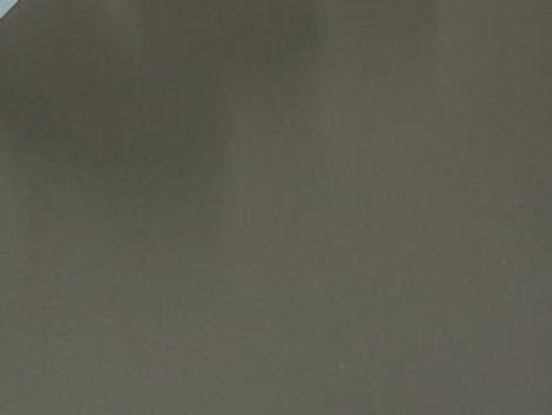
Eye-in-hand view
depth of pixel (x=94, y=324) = 42.1 cm
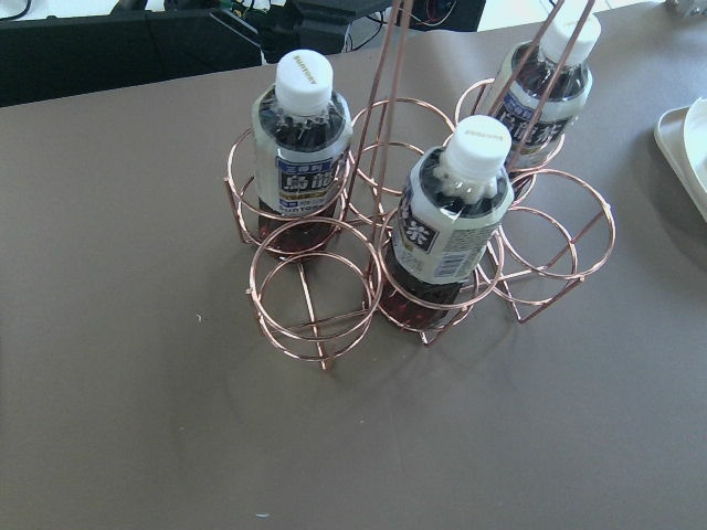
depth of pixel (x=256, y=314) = 43.3 cm
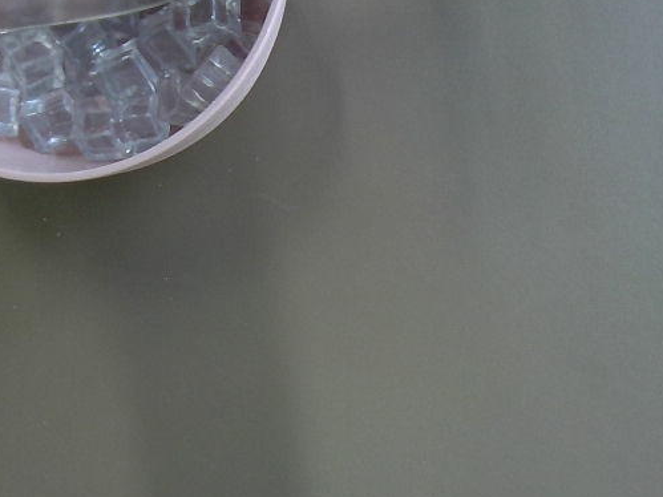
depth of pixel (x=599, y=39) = 32.8 cm
